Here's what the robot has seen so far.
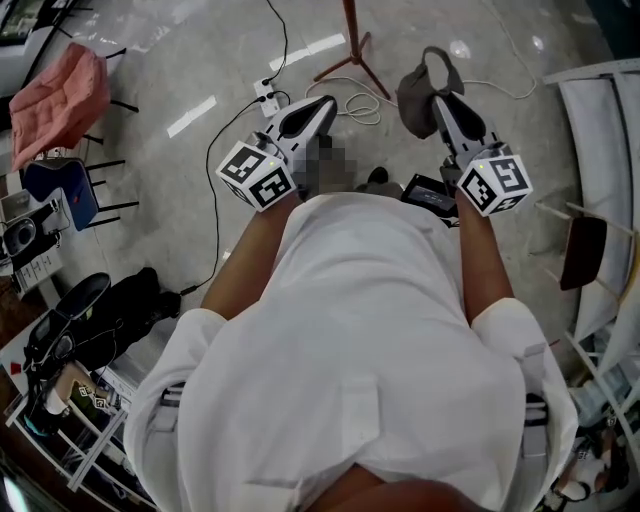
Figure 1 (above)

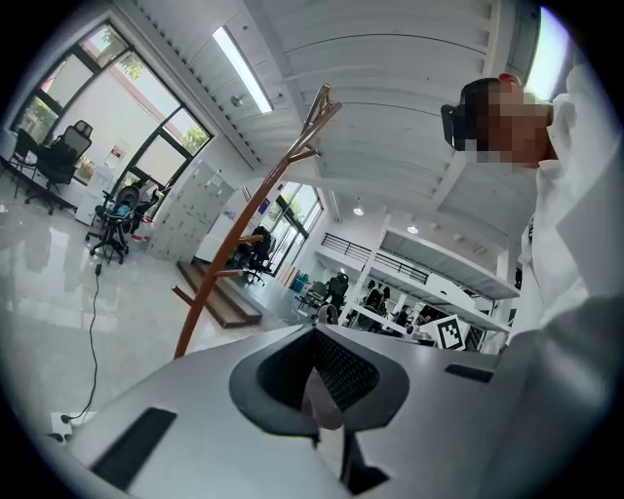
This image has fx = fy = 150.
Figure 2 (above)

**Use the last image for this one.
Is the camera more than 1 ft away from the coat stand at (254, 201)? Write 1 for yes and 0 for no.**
1

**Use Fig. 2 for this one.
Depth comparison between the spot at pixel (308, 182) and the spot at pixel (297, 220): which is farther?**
The spot at pixel (297, 220) is further.

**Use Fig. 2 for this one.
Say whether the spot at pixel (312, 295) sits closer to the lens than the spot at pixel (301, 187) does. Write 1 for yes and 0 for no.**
1

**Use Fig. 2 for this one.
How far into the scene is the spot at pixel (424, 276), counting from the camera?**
Close to 20.2 ft.

